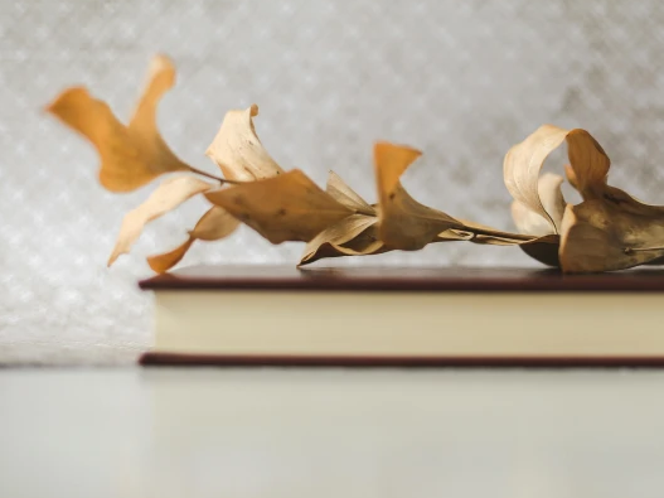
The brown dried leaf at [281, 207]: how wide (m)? About 0.022 m.
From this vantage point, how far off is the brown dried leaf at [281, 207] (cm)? The depth is 37.8 cm.
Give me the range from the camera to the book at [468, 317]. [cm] That's 36.8 cm.
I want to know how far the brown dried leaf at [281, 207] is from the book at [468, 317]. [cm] Close to 6.8 cm.
